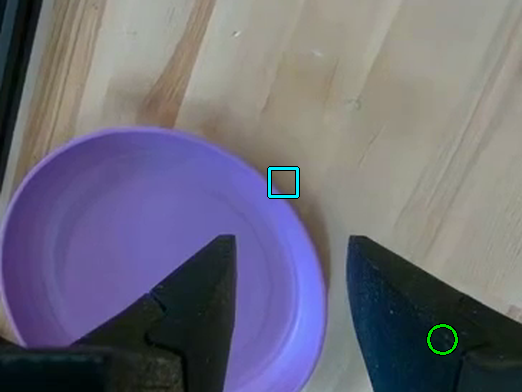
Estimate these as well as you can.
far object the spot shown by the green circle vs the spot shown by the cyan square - The spot shown by the cyan square
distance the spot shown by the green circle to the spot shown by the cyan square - 0.199 metres
